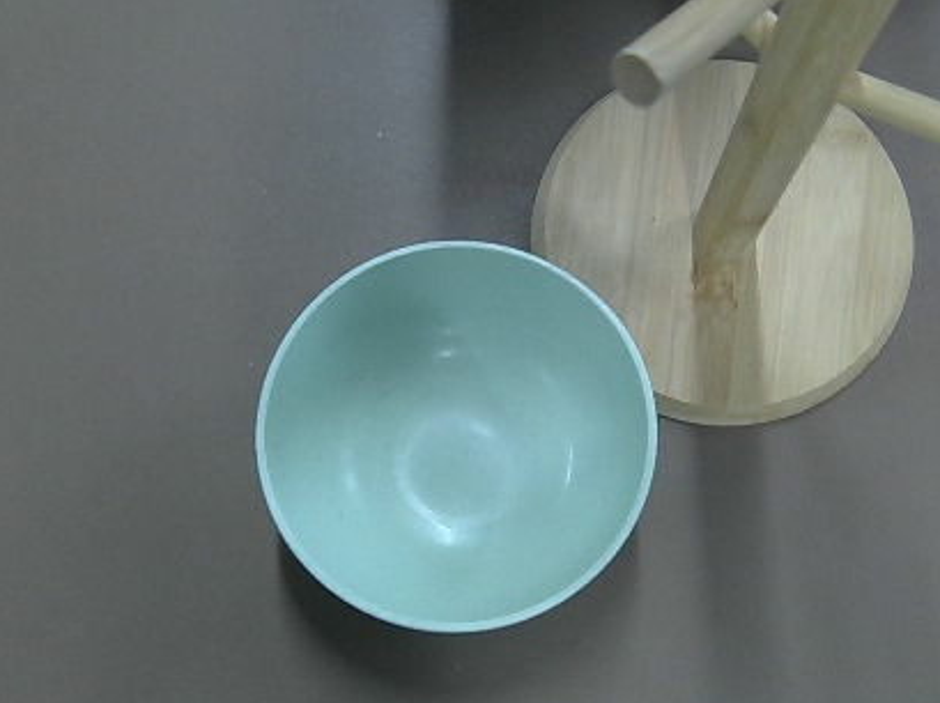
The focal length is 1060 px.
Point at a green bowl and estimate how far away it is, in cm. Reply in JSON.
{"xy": [456, 439], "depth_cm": 40.4}
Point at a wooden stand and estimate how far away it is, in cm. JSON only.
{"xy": [725, 230], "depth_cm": 38.4}
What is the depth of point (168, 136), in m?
0.44
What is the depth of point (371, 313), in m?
0.38
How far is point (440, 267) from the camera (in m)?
0.38
